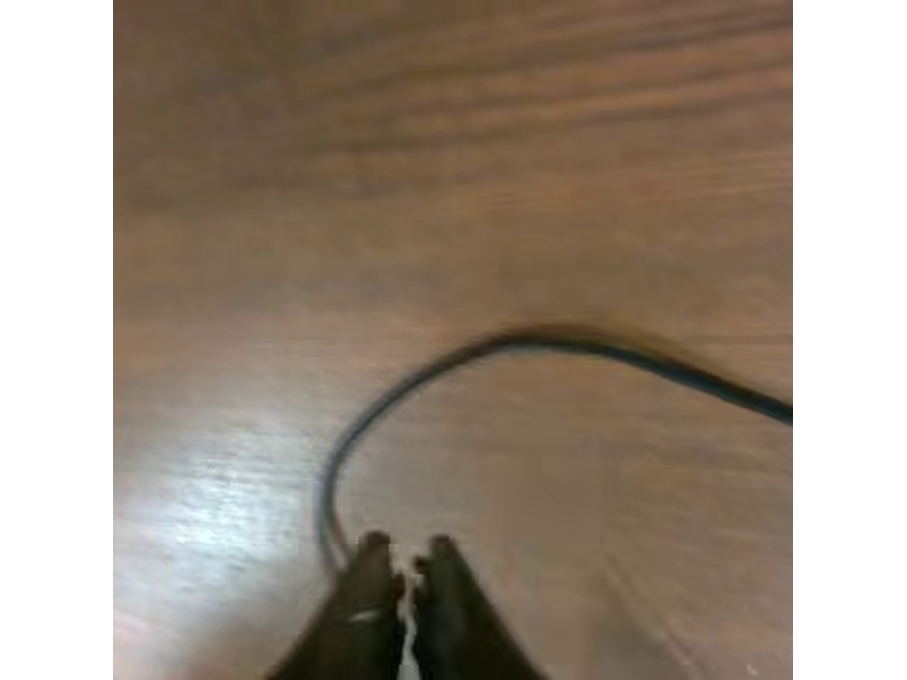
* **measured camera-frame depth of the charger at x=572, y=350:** 21 centimeters
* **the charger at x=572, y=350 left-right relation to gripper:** right
